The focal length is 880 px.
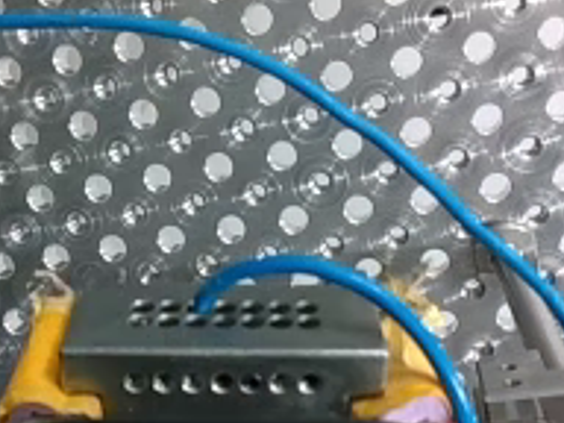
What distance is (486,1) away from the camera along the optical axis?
25.4 centimetres

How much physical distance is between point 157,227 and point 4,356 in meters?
0.074

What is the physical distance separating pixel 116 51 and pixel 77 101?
0.78 inches

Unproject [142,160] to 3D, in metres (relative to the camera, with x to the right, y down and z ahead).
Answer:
(-0.044, -0.016, 0.275)

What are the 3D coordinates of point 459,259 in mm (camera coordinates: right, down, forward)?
(54, 15, 270)

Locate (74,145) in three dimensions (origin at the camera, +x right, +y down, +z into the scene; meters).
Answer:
(-0.065, -0.021, 0.276)

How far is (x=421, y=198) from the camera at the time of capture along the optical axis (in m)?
0.267

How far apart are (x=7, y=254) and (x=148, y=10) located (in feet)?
0.304

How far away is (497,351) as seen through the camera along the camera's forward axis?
275 mm

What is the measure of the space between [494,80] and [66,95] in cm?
12.8

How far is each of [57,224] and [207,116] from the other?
6.2 centimetres

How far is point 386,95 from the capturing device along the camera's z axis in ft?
0.860

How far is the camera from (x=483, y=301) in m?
0.272

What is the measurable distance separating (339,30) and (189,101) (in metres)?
0.049

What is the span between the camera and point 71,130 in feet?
0.903

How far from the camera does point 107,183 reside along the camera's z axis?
27.8cm

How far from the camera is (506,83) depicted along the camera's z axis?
0.258 m

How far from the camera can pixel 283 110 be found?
0.873 ft
